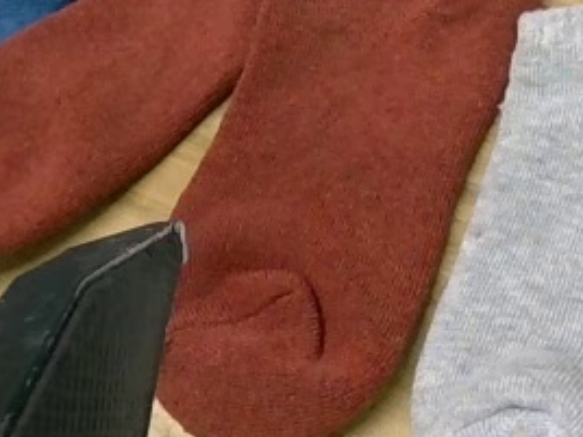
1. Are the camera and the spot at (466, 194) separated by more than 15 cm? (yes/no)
yes
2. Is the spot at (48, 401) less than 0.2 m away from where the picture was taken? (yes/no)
yes
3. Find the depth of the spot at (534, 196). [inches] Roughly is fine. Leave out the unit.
9
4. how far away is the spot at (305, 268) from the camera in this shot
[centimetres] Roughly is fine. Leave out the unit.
24
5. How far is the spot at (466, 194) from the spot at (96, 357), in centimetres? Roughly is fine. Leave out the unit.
18
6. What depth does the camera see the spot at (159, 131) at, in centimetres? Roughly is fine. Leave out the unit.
29
